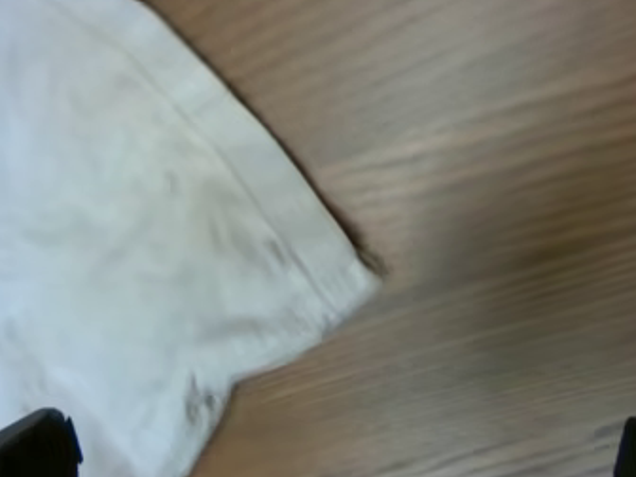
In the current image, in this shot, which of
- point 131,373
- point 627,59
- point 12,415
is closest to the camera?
point 627,59

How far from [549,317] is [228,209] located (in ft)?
0.563

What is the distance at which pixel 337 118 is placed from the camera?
0.302m

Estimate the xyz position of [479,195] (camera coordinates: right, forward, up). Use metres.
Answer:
(0.078, 0.291, 0.021)

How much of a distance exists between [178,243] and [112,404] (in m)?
0.109

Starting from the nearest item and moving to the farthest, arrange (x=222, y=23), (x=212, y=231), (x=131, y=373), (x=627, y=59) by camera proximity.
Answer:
(x=627, y=59), (x=222, y=23), (x=212, y=231), (x=131, y=373)

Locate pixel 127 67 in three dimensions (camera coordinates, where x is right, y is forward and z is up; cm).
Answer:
(-10.0, 32.7, 9.1)

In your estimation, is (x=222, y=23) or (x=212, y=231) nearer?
(x=222, y=23)

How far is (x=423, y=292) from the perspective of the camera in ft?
1.009

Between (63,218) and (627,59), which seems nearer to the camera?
(627,59)

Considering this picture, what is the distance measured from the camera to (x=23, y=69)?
0.344 m

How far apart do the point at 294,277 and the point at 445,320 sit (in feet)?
0.266

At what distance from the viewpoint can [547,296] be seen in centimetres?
29.2

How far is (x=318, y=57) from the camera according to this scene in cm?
29.9

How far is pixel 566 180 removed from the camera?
279 millimetres

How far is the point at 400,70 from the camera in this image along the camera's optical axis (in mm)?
290

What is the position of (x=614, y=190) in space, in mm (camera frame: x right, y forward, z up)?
(136, 274, 22)

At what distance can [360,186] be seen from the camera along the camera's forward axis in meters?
0.306

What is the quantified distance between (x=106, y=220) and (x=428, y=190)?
0.179m

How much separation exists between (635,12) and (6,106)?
0.329 metres

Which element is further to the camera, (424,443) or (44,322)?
(44,322)

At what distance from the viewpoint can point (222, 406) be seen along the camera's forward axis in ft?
1.151

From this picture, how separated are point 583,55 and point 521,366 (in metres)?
0.150
